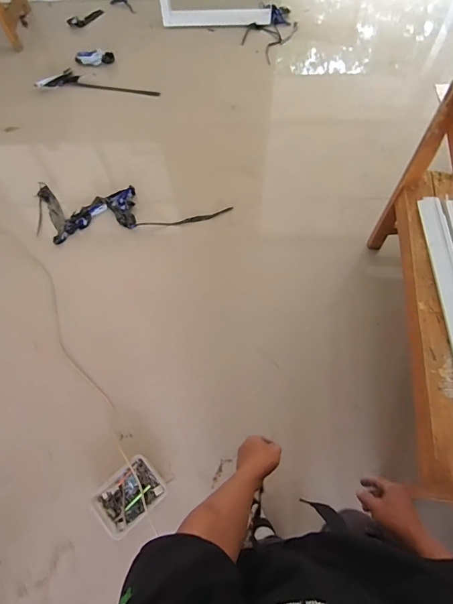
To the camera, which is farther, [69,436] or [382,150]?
[382,150]

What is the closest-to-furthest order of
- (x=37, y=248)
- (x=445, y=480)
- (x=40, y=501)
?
(x=445, y=480)
(x=40, y=501)
(x=37, y=248)

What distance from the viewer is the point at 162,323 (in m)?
1.70

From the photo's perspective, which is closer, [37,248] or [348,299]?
[37,248]

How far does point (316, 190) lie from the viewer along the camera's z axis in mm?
1886

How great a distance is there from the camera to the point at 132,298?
5.576 feet

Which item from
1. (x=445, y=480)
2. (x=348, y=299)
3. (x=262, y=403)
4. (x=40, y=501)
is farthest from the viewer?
(x=348, y=299)

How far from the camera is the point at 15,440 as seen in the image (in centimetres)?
141.2

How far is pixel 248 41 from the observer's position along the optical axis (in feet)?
7.66

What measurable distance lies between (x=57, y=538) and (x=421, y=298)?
141.9 centimetres

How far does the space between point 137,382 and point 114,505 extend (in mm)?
443

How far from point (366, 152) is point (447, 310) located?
1106mm

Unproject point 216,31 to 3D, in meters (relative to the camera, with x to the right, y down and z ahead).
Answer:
(-0.064, -1.671, 2.389)

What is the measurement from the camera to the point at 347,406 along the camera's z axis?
1508 millimetres

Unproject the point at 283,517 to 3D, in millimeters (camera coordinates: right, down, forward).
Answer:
(210, 793, 1417)

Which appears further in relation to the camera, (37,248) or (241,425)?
(37,248)

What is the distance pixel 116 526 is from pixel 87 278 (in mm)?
978

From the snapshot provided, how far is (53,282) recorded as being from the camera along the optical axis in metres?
1.68

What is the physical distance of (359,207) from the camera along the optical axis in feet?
6.17

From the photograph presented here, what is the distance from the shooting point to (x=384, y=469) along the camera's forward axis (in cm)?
138.8

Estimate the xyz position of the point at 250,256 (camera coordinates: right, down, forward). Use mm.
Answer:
(115, -222, 1870)

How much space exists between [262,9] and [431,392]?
2.36 metres

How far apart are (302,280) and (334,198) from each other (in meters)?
0.42
